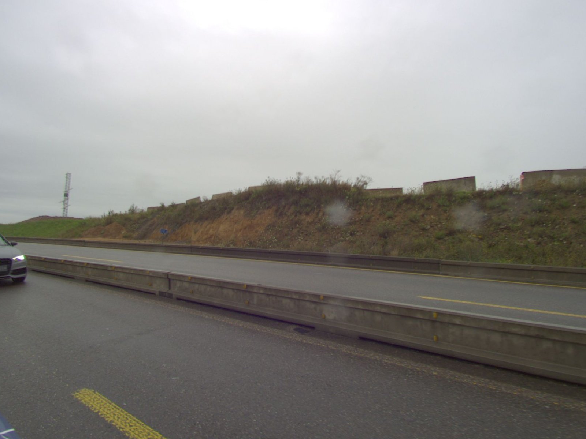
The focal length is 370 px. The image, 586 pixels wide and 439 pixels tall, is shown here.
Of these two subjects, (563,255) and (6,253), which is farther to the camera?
(563,255)

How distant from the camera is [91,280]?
9.25 meters

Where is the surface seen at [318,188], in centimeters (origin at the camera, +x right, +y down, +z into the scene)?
(161, -196, 2398)

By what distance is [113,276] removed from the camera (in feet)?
28.5

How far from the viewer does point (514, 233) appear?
626 inches

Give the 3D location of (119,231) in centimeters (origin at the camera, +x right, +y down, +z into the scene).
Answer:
(-1854, 122, 3787)

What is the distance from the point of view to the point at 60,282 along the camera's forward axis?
31.3ft

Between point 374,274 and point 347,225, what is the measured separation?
9494mm

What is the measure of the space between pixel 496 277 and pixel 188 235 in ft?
87.5

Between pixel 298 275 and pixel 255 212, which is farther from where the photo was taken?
pixel 255 212

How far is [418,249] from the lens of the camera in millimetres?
16755

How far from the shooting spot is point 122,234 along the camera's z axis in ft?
123

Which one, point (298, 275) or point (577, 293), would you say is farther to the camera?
point (298, 275)

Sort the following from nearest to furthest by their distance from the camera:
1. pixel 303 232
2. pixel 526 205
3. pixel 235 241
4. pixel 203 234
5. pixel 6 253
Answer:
1. pixel 6 253
2. pixel 526 205
3. pixel 303 232
4. pixel 235 241
5. pixel 203 234

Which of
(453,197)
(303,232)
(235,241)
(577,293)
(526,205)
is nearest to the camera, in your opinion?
(577,293)

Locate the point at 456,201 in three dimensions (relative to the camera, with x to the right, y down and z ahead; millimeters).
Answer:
(8034, -873, 18728)

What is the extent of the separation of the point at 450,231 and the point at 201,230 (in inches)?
759

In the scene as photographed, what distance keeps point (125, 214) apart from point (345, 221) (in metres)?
33.3

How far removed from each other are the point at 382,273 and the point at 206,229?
67.4 ft

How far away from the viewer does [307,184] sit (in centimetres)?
2412

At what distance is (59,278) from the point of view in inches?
400

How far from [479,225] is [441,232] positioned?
5.26 ft

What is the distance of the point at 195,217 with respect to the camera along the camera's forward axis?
32.8m
